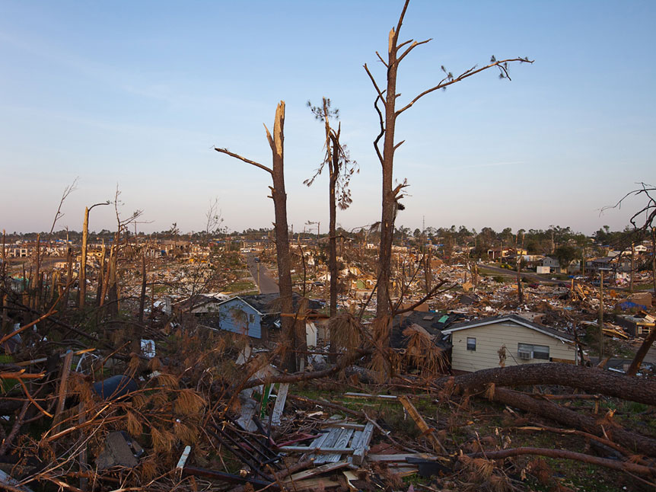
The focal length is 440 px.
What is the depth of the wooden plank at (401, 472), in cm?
491.0
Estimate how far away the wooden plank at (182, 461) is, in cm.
427.0
